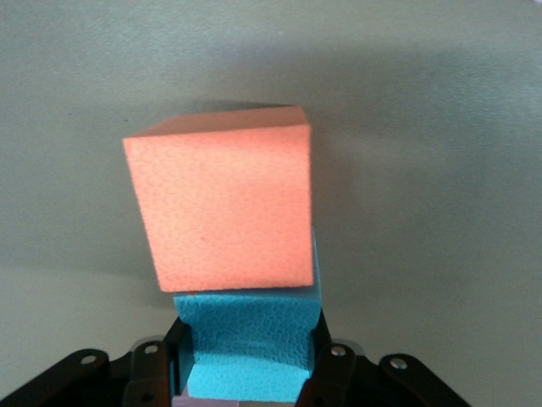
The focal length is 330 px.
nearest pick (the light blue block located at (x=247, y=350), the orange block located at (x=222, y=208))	orange block
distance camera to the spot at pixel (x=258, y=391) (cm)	14.5
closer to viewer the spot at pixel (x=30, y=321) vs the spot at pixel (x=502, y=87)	spot at pixel (x=502, y=87)
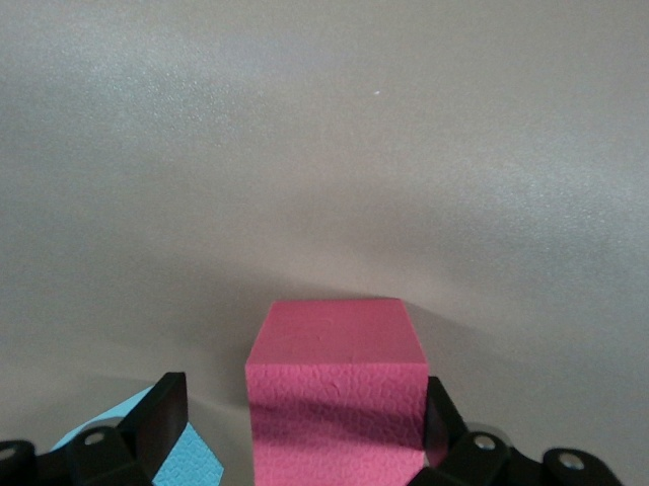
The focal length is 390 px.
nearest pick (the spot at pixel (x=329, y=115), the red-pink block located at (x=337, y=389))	red-pink block located at (x=337, y=389)
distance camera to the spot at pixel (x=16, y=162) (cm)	17.6
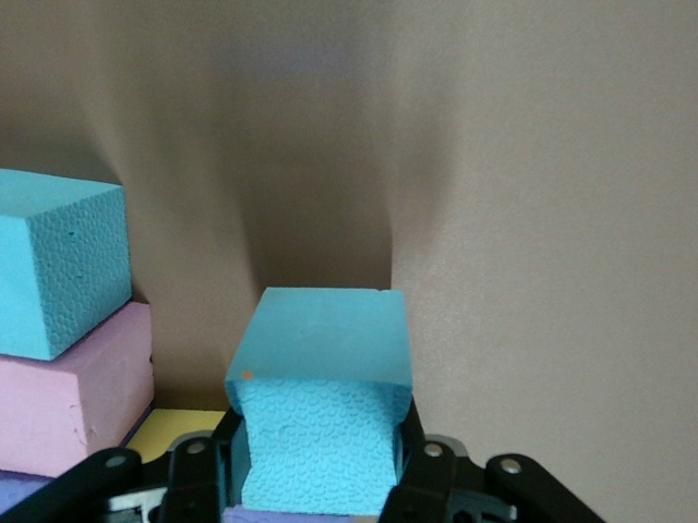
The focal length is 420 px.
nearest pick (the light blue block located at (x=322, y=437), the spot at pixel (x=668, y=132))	light blue block located at (x=322, y=437)
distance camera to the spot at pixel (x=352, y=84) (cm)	17.5
